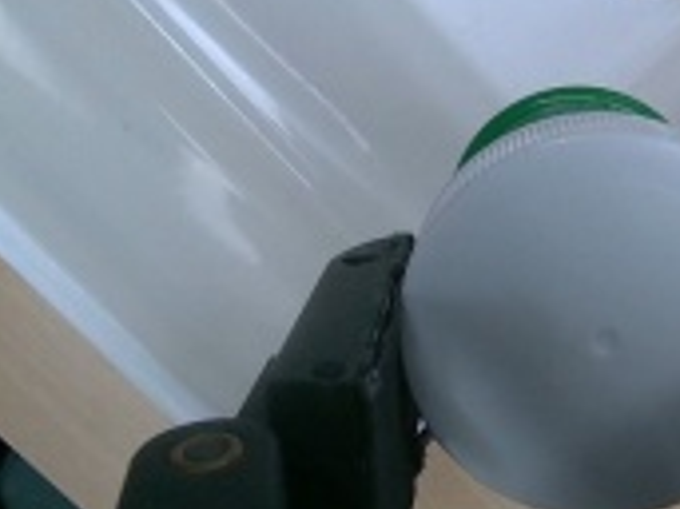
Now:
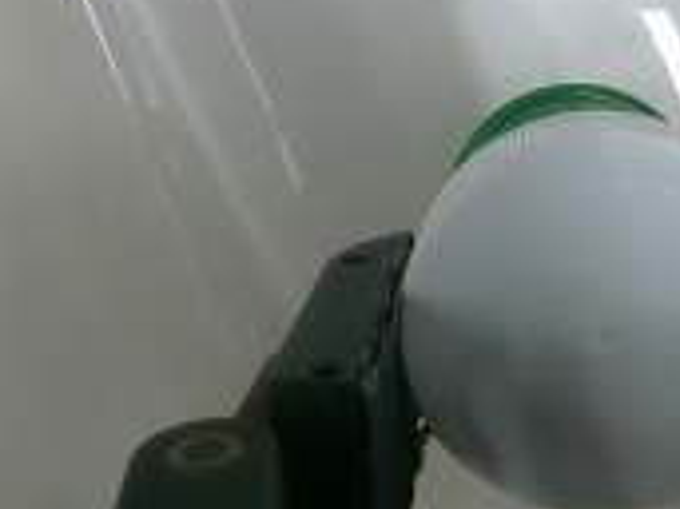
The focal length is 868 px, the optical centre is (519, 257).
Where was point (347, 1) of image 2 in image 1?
[330, 3]
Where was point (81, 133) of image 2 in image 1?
[219, 143]
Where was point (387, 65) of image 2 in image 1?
[368, 30]
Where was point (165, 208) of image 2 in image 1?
[280, 168]
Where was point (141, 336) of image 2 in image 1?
[297, 250]
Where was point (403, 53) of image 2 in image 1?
[374, 19]
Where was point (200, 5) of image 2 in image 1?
[253, 42]
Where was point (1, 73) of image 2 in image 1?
[166, 127]
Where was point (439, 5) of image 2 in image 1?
out of view
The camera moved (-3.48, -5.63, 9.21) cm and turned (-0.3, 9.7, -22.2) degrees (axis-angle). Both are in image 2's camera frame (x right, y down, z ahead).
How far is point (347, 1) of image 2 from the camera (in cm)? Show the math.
Same point in image 1: (330, 3)
Lens distortion: small
With the camera's turn undone = (330, 3) rotated by (0.3, -9.7, 22.2) degrees = (291, -97)
Shift in y = -97 - 1 = -98 px
Pixels from centre = -97 - 257 = -354 px
Depth = (focal length · move down - pixels from centre · move ahead) / shift = (868 · (-5.63) - (-354) · 9.21) / (-98) = (-4886.84 - (-3260.34)) / (-98) = -1626.5 / (-98) = 16.6 cm
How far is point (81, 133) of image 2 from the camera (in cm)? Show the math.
Same point in image 1: (219, 143)
Lens distortion: small
With the camera's turn undone = (219, 143) rotated by (0.3, -9.7, 22.2) degrees = (120, -12)
Shift in y = -12 - 133 = -145 px
Pixels from centre = -12 - 257 = -269 px
Depth = (focal length · move down - pixels from centre · move ahead) / shift = (868 · (-5.63) - (-269) · 9.21) / (-145) = (-4886.84 - (-2477.49)) / (-145) = -2409.35 / (-145) = 16.6 cm
